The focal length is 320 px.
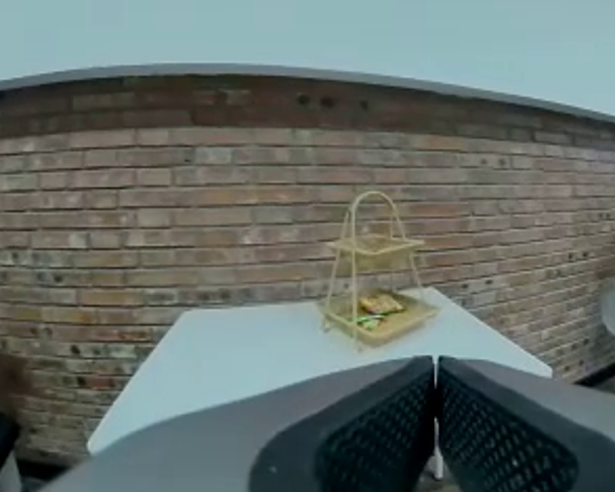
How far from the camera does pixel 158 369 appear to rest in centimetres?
70.3

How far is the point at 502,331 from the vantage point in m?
1.104

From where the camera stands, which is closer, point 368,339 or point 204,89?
point 368,339

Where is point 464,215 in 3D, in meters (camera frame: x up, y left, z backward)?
(0.101, -0.545, -1.020)

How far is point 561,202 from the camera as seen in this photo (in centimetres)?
102.2

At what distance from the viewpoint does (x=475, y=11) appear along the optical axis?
76.9 centimetres

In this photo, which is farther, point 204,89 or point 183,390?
point 204,89

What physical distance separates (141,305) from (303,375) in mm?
649

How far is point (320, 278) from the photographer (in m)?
1.043

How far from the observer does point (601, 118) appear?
2.853 ft

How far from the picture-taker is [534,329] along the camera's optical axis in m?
1.111

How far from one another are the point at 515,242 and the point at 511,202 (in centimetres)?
16.4

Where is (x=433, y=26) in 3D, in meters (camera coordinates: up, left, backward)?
(0.679, -0.342, -0.784)

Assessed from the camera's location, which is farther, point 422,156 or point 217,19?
point 422,156

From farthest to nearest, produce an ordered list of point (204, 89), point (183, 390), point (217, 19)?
1. point (204, 89)
2. point (217, 19)
3. point (183, 390)

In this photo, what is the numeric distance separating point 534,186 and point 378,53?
0.794 metres

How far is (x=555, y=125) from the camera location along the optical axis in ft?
3.154

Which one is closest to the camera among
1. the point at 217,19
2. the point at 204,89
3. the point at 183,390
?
the point at 183,390

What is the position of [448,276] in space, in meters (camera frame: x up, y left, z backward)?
(-0.120, -0.488, -1.056)

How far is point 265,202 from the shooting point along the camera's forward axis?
100.0 centimetres

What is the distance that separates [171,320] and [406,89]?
1062mm

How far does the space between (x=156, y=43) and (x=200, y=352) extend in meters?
0.789

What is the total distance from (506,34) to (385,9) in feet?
1.464
